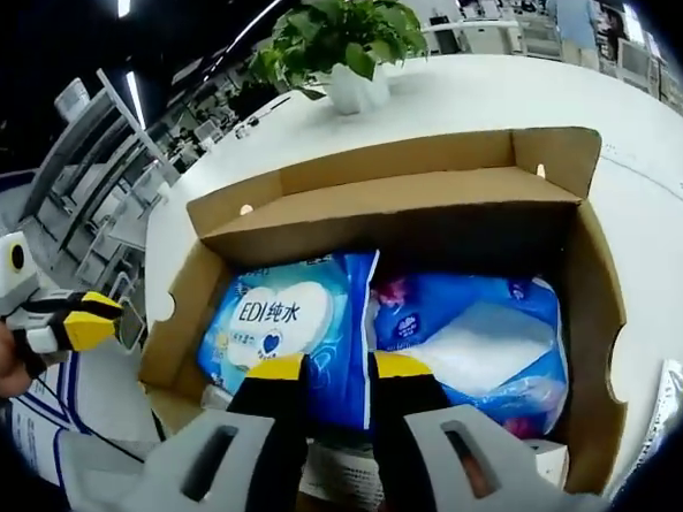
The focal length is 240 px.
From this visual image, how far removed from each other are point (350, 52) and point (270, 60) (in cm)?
17.2

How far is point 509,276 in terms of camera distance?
0.11m

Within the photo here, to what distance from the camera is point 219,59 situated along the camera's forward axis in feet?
12.24

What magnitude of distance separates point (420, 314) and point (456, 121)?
0.33 m

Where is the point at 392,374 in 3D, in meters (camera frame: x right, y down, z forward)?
(0.019, 0.046, 0.084)

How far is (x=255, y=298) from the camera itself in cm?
18.8

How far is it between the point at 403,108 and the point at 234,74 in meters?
6.06

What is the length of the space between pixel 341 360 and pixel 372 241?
0.07 metres

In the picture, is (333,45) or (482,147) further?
(333,45)

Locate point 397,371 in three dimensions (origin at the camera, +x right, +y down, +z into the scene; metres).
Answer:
(0.022, 0.045, 0.086)

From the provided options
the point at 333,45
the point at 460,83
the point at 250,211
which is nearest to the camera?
the point at 250,211

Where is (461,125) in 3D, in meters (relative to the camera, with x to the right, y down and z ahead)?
(0.177, -0.189, 0.288)

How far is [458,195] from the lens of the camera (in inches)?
4.64

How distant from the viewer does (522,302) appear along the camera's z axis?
9.4 cm

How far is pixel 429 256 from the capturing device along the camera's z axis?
134mm

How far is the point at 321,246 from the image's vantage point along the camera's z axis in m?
0.16

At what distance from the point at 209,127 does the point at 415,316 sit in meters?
5.35

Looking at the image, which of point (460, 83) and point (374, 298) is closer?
point (374, 298)

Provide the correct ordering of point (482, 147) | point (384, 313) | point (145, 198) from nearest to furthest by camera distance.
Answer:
point (384, 313) → point (482, 147) → point (145, 198)

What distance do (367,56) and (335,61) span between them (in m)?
0.08

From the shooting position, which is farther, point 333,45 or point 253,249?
point 333,45

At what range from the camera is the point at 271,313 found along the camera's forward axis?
16.7 cm

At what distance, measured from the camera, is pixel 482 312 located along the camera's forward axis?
10.0 cm
